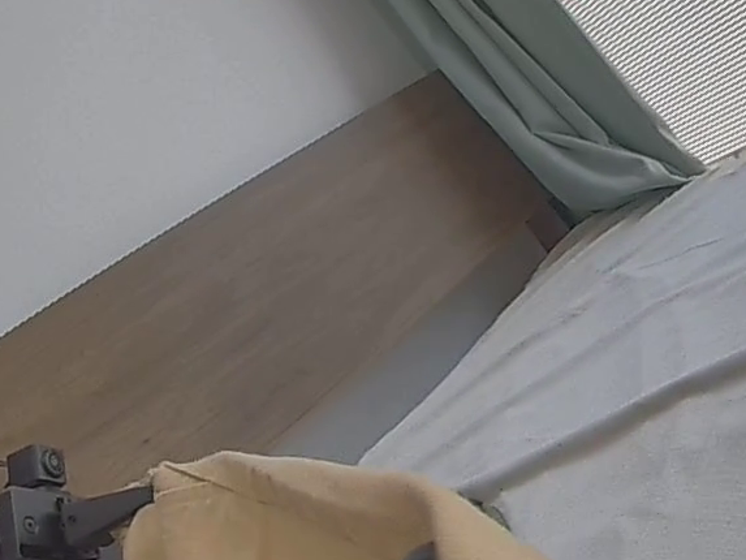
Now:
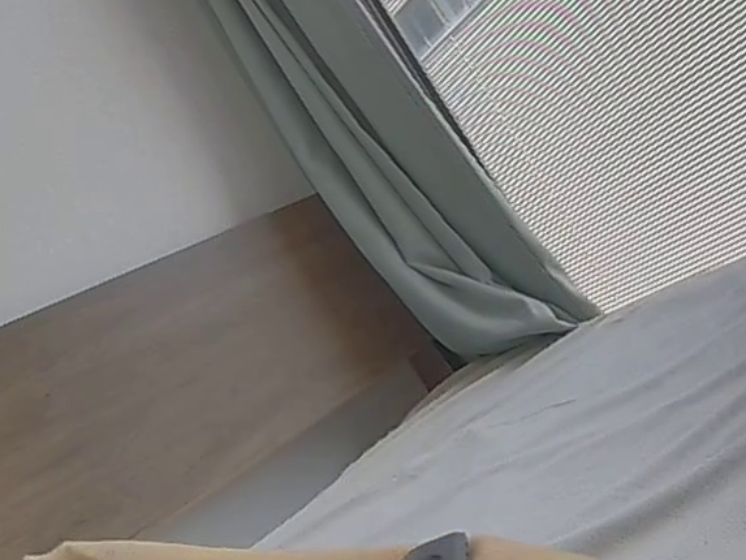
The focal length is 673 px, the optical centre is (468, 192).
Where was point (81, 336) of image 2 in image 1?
[251, 223]
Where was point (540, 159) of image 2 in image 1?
[648, 30]
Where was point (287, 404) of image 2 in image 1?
[434, 265]
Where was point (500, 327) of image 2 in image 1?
[620, 184]
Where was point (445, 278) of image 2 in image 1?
[566, 142]
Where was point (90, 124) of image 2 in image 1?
[218, 26]
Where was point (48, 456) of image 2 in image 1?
[240, 334]
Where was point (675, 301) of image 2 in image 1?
out of view
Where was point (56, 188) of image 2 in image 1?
[199, 90]
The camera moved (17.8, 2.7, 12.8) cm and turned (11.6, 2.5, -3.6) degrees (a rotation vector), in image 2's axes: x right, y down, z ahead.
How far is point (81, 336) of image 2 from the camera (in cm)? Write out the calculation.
Match in image 1: (251, 223)
Lens distortion: too large to triangulate
Estimated depth ≈ 97.7 cm
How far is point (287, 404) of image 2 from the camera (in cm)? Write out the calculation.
Match in image 1: (434, 265)
Lens distortion: too large to triangulate
Estimated depth ≈ 113.3 cm
